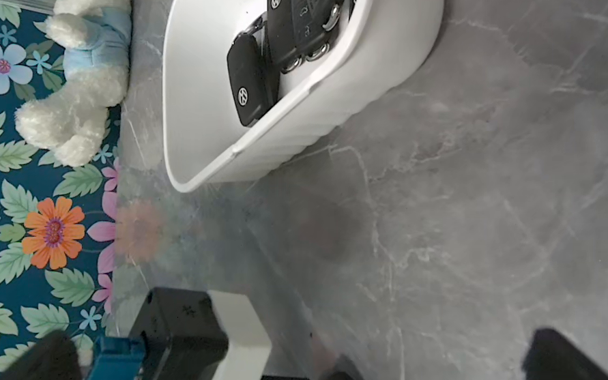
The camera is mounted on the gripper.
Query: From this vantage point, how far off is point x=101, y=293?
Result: Seen from the camera, point x=101, y=293 lies at a depth of 798 mm.
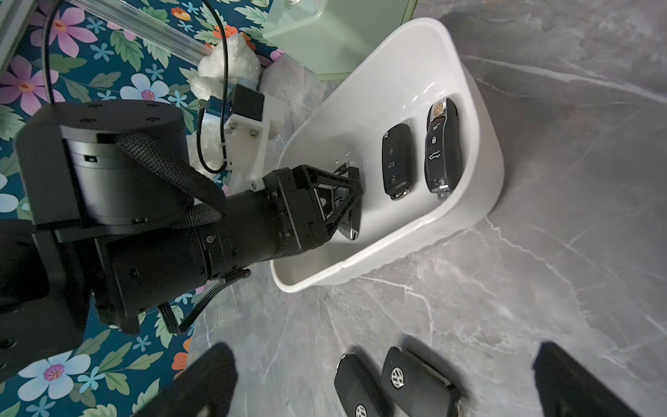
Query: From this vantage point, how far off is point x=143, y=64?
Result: Seen from the camera, point x=143, y=64 lies at a depth of 726 mm.
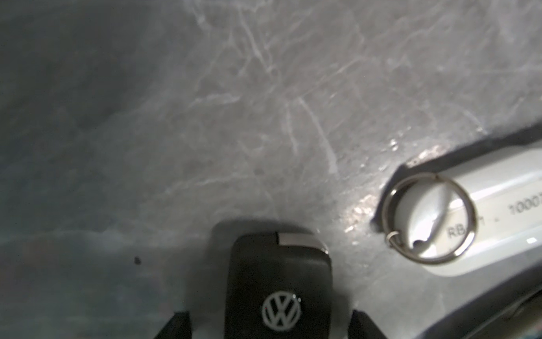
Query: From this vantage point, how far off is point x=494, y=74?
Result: Seen from the camera, point x=494, y=74 lies at a depth of 84 mm.
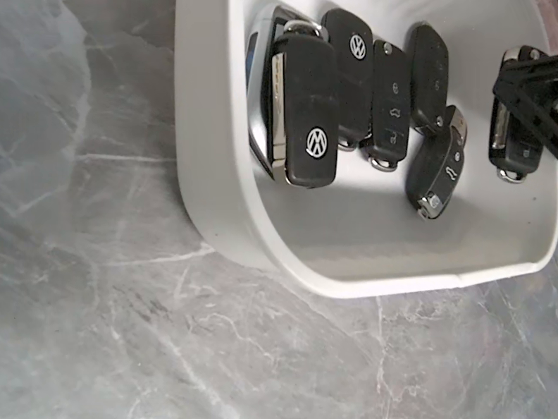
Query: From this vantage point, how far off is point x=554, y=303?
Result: Seen from the camera, point x=554, y=303 lies at a depth of 427 mm.
